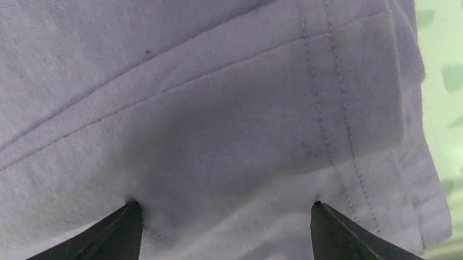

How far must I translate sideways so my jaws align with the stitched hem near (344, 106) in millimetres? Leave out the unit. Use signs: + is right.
+37
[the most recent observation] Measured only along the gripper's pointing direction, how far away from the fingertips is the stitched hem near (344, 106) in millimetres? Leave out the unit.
12
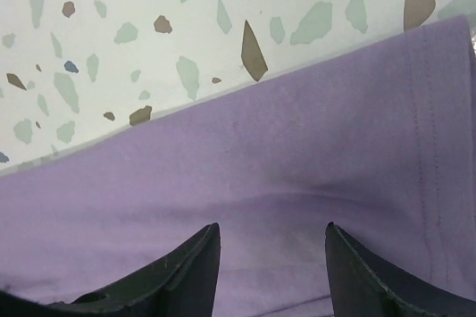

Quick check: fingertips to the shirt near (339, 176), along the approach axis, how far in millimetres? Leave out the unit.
28
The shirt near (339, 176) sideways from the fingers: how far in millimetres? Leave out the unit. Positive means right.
+31
